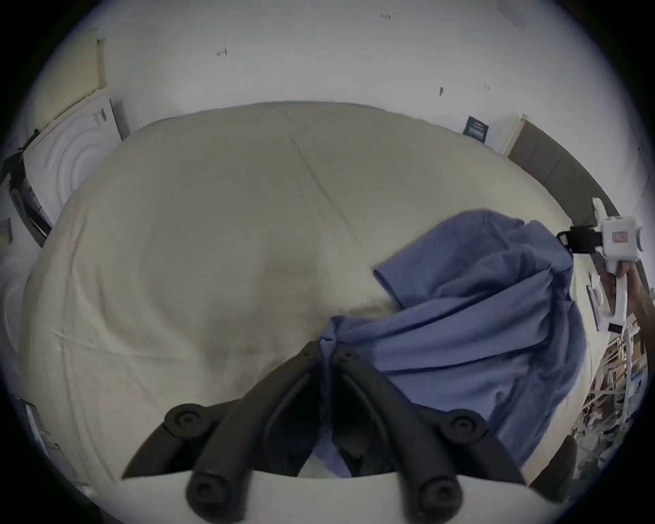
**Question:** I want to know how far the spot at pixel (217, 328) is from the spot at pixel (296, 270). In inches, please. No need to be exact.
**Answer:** I'd say 3 in.

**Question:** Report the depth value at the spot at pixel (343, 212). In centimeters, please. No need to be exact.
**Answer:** Roughly 20 cm.

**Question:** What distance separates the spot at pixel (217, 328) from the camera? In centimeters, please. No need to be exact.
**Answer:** Maybe 12 cm.

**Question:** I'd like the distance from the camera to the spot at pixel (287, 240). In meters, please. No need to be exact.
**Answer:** The spot at pixel (287, 240) sits about 0.17 m away.

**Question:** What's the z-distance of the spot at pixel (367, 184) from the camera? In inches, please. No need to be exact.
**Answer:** That's 9 in.

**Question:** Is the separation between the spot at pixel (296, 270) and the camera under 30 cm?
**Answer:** yes

